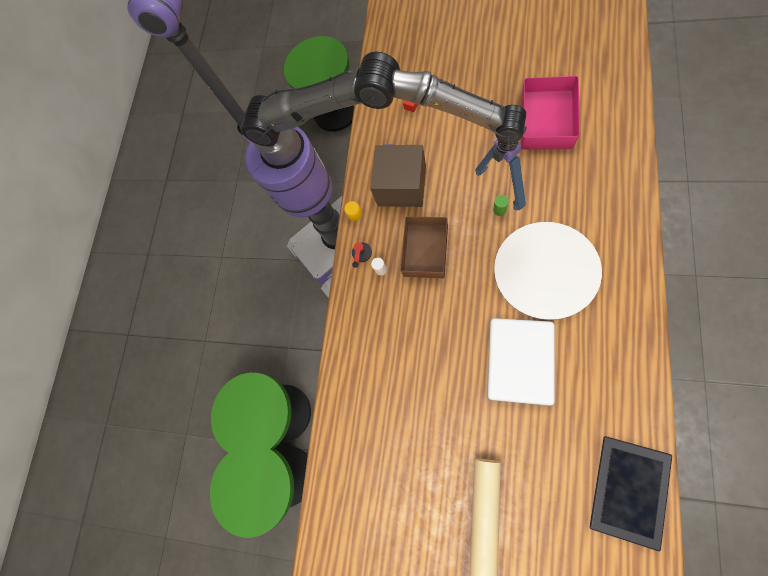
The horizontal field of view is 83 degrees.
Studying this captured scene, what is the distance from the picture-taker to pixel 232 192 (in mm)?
3200

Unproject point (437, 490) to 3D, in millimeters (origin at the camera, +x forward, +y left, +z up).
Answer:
(1728, -213, -807)

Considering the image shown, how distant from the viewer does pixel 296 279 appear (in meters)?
2.925

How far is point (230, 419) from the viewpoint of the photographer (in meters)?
2.232

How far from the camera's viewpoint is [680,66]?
2.847 meters

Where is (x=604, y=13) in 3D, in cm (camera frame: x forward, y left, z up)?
(216.7, -110.2, 137.2)

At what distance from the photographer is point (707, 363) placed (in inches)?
93.11

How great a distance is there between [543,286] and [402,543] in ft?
3.898

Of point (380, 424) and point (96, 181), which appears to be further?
point (96, 181)

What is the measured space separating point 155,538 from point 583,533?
2.442 m

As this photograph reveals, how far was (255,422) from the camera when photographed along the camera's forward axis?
2205mm

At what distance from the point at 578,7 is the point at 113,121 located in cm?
336.5

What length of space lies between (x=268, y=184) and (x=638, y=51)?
186.2 centimetres

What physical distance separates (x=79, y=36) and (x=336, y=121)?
6.345 feet

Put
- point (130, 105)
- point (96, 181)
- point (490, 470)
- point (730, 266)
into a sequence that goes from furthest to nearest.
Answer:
point (130, 105) → point (96, 181) → point (730, 266) → point (490, 470)

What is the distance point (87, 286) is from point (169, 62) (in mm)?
1981

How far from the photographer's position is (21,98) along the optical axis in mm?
2734

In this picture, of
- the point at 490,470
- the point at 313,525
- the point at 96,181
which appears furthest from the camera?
the point at 96,181

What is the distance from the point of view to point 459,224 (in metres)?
2.007

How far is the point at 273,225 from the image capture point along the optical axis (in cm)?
306.6

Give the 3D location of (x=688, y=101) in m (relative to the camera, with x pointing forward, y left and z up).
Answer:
(2.774, -1.948, 1.193)

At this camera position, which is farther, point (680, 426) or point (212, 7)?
point (212, 7)

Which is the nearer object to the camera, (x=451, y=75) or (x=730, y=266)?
(x=451, y=75)
